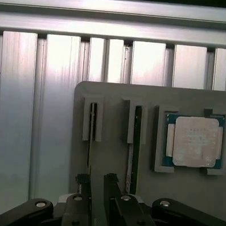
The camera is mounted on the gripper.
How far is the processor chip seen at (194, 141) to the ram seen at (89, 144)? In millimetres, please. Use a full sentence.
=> The vector from the processor chip seen at (194, 141) to the ram seen at (89, 144) has a length of 90mm.
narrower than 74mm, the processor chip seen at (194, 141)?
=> yes
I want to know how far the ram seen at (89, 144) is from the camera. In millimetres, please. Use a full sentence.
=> Measured from the camera, the ram seen at (89, 144) is 186mm away.
